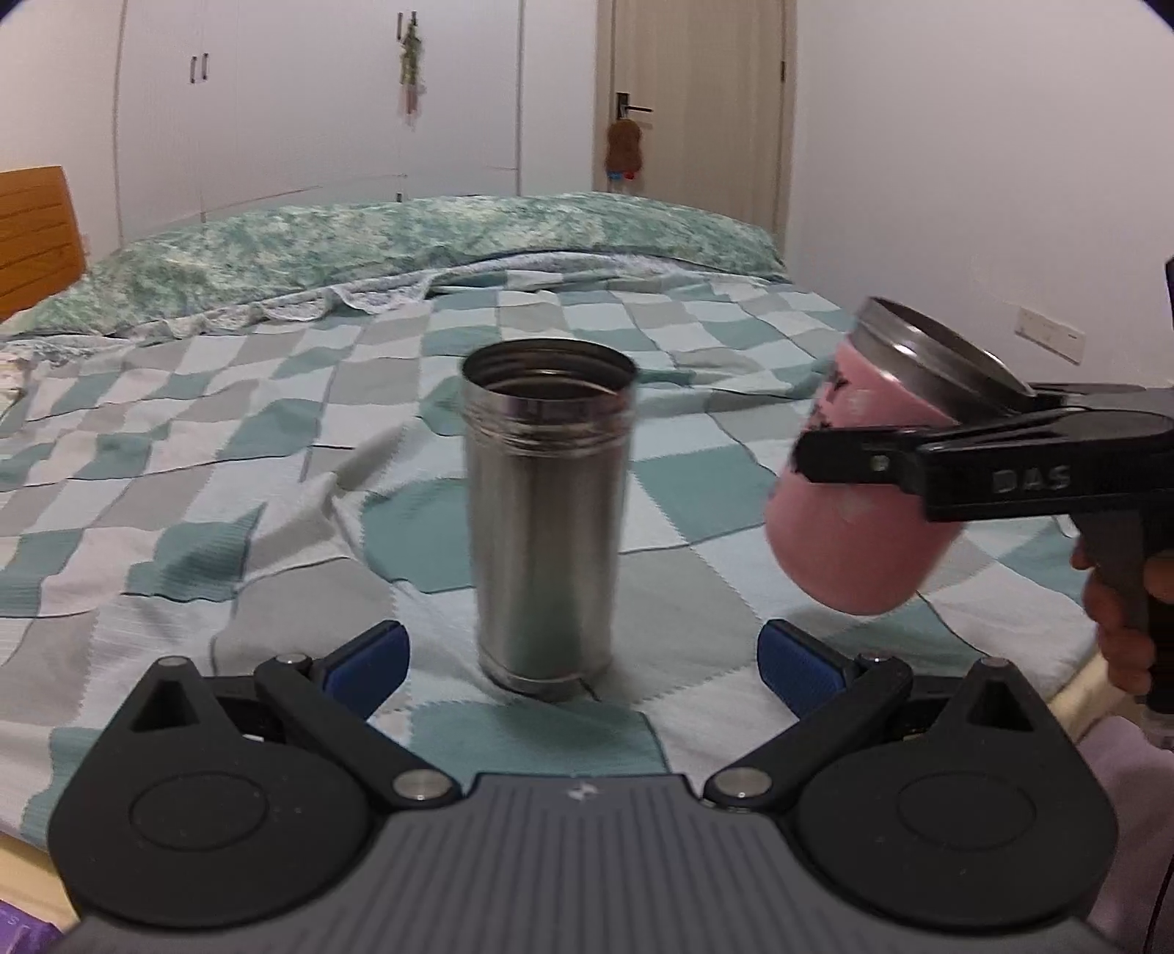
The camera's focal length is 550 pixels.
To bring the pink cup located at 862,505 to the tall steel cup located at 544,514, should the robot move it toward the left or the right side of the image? left
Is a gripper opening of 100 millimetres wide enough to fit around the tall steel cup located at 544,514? Yes
